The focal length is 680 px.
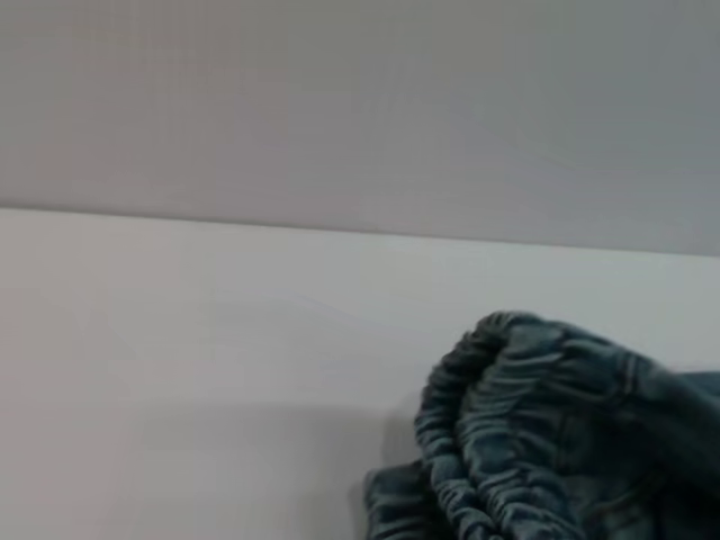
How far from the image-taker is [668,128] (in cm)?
34.8

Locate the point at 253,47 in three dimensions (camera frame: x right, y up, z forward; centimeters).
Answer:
(-4.3, 10.0, 30.4)

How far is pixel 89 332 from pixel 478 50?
0.215 m

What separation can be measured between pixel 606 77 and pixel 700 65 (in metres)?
0.044

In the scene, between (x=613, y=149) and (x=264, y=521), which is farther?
(x=613, y=149)

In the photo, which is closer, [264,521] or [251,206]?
[264,521]

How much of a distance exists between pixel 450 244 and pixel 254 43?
0.155 metres

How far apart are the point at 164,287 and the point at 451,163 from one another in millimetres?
157

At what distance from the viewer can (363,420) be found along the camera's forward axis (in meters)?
0.295

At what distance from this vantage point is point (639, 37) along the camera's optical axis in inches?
12.27

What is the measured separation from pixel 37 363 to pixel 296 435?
0.113 meters

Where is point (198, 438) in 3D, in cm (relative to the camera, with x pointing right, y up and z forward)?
(-6.2, -6.6, 27.7)

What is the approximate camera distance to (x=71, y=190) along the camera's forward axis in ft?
1.156

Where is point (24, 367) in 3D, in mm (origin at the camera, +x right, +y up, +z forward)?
(-137, -39, 289)

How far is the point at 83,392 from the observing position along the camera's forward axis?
0.933 ft

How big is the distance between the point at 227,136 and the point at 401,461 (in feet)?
0.569

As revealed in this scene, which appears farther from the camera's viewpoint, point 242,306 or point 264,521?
point 242,306

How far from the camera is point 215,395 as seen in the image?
0.961 ft

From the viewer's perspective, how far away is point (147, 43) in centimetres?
30.0

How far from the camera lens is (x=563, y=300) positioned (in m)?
0.366

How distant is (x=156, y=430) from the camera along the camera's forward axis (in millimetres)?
277
